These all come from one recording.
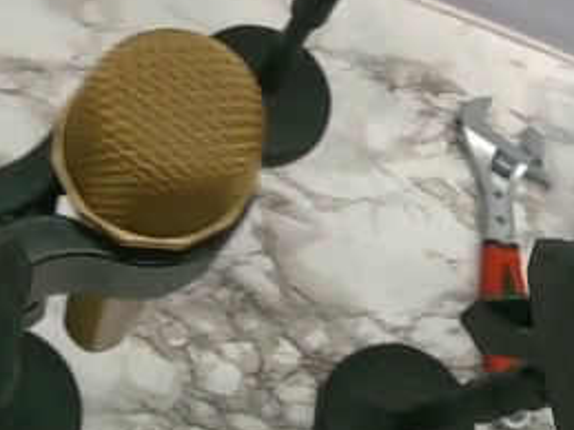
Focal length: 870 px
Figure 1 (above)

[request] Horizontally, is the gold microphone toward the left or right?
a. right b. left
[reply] b
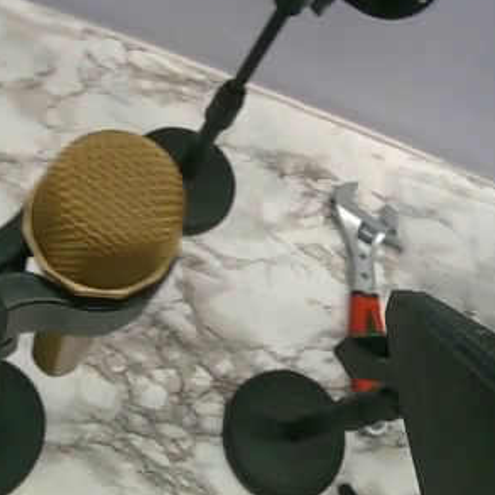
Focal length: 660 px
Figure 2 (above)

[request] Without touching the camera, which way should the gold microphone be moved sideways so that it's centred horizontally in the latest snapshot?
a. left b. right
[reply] b
